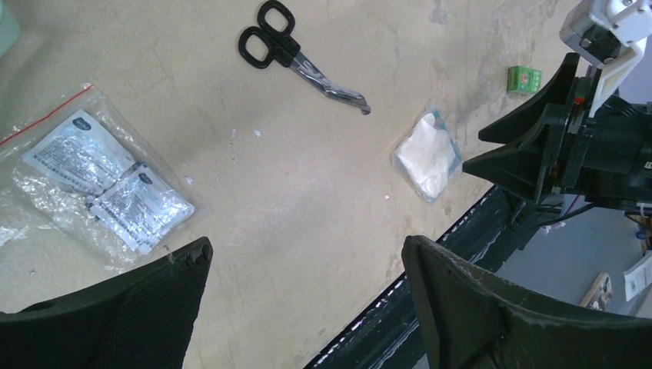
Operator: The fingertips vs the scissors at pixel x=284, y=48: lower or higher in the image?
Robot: Lower.
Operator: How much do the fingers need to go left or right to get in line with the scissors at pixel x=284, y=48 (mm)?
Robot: 34 mm to the left.
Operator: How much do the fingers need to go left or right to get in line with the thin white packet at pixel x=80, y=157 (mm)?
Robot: 165 mm to the left.
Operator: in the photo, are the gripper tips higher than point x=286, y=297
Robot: Yes.
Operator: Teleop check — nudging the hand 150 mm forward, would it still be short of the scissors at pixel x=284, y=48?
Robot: Yes.
